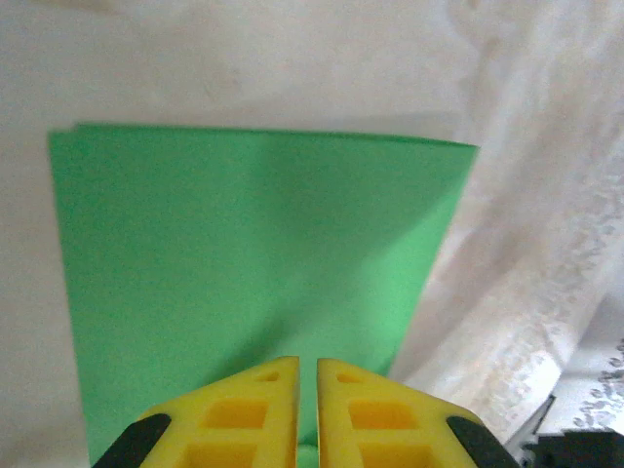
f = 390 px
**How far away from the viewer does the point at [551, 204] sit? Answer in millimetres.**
around 197 millimetres

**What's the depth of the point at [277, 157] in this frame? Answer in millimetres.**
around 73 millimetres

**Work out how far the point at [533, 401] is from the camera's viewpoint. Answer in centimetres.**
around 47.6 centimetres

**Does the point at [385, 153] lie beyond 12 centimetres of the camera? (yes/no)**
no

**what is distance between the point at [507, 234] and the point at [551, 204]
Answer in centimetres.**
around 4.5 centimetres

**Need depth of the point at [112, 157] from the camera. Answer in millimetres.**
around 56 millimetres

